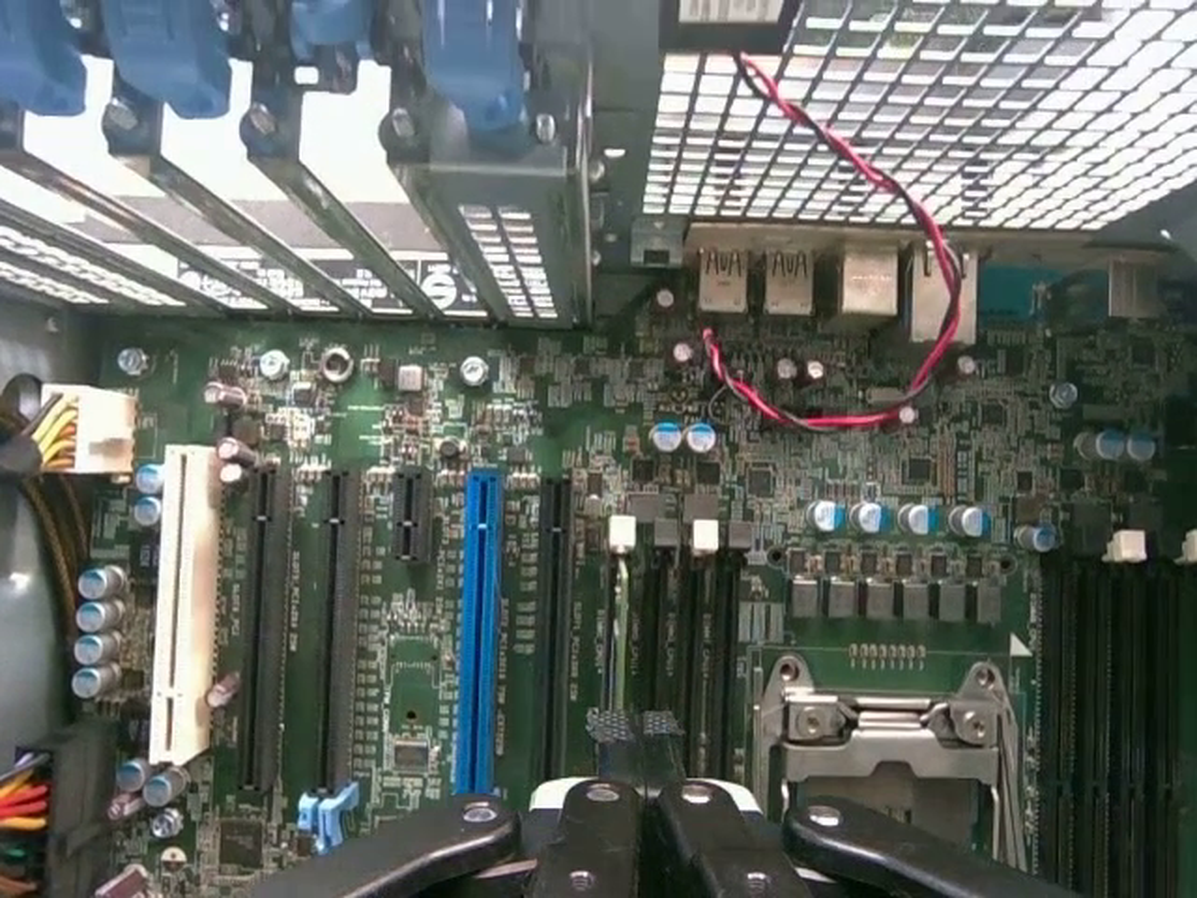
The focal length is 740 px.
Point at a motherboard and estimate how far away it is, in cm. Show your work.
Location: (492, 537)
Opposite edges: (130, 594), (1063, 592)
Span in pixels = sqrt((1063 - 130)^2 + (594 - 592)^2) = 933 px
True span ≈ 27.0 cm
Distance = focal length * true span / span in pixels = 740 * 27.0 / 933 = 21.4 cm
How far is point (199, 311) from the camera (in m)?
0.208
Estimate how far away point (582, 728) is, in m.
0.212
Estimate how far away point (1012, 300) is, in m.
0.209
